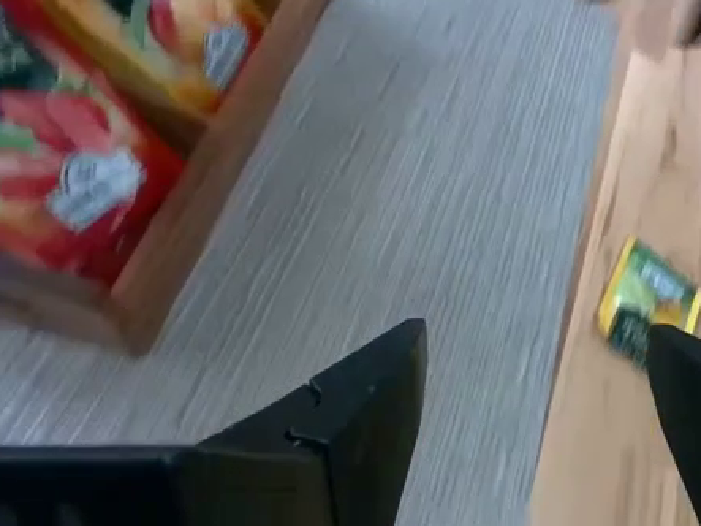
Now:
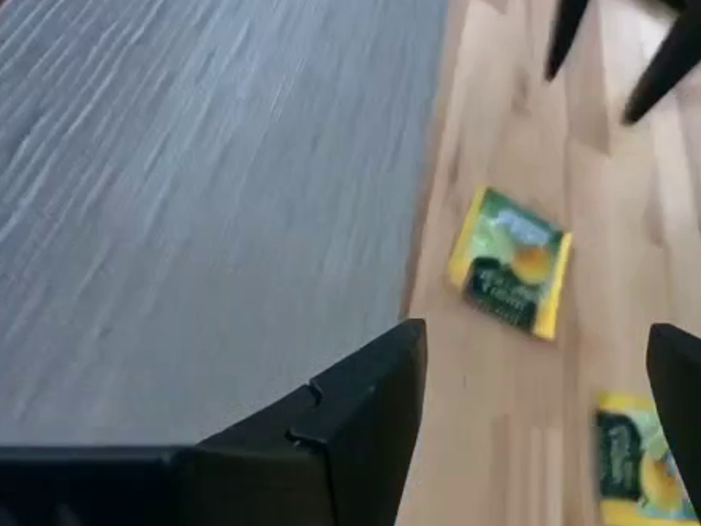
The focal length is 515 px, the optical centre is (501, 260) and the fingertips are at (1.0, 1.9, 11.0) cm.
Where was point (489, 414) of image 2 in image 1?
[620, 446]
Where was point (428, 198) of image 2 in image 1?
[585, 246]
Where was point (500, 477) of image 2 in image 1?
[624, 504]
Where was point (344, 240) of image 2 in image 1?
[518, 279]
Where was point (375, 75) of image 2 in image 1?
[548, 130]
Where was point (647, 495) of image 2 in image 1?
out of view
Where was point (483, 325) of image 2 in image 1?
[622, 370]
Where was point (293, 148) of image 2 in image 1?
[482, 191]
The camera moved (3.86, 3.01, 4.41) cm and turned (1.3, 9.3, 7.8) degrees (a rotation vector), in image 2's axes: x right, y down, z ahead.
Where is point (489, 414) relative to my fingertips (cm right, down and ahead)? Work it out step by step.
In image 1: (620, 446)
Lens distortion: small
With the camera's turn undone = (620, 446) rotated by (-1.3, -9.3, -7.8) degrees = (559, 442)
Disparity in x = 559 − 489 = 70 px
Pixels from centre = 559 − 501 = 58 px
Depth = (focal length × move right − pixels from centre × move ahead) / disparity = (515 × 3.86 − 58 × 4.41) / 70 = (1987.9 − 255.78) / 70 = 1732.12 / 70 = 24.7 cm
Right of the camera = (x − centre x) × depth / focal length = (489 − 501) × 24.7 / 515 = -0.6 cm
Down from the camera = (y − centre y) × depth / focal length = (414 − 260) × 24.7 / 515 = 7.4 cm
From the fingertips = (right, down, depth) − fingertips = (-0.6, 7.4, 24.7) − (1.0, 1.9, 11.0) = (-1.6, 5.5, 13.7) cm
Between the fingers? no
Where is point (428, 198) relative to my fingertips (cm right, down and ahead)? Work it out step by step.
In image 1: (585, 246)
Lens distortion: small
With the camera's turn undone = (585, 246) rotated by (-1.3, -9.3, -7.8) degrees = (499, 252)
Disparity in x = 499 − 428 = 71 px
Pixels from centre = 499 − 501 = -2 px
Depth = (focal length × move right − pixels from centre × move ahead) / disparity = (515 × 3.86 − (-2) × 4.41) / 71 = (1987.9 − (-8.82)) / 71 = 1996.72 / 71 = 28.1 cm
Right of the camera = (x − centre x) × depth / focal length = (428 − 501) × 28.1 / 515 = -4.0 cm
Down from the camera = (y − centre y) × depth / focal length = (198 − 260) × 28.1 / 515 = -3.4 cm
From the fingertips = (right, down, depth) − fingertips = (-4.0, -3.4, 28.1) − (1.0, 1.9, 11.0) = (-5.0, -5.3, 17.1) cm
Between the fingers? no
